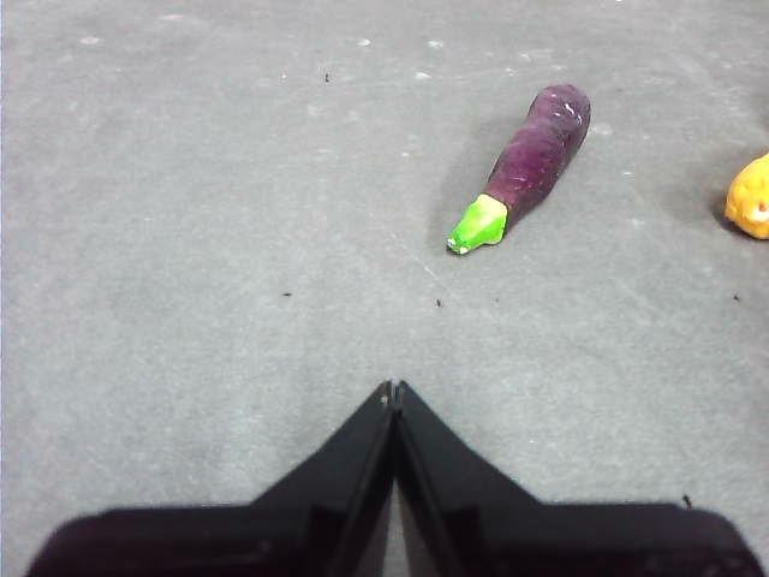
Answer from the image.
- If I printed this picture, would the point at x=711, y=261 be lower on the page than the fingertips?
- No.
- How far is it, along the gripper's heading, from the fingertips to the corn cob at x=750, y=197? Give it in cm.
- Close to 17.7 cm.
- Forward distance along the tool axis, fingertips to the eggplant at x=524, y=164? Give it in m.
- 0.190 m.
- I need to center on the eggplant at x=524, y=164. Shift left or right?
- Easy: right.
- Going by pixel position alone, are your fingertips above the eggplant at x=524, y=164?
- No.
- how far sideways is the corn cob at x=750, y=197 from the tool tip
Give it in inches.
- 7.5 in to the right, roughly.
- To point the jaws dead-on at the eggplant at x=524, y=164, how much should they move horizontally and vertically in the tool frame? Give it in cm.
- It's 7.2 cm to the right and 3.1 cm up.
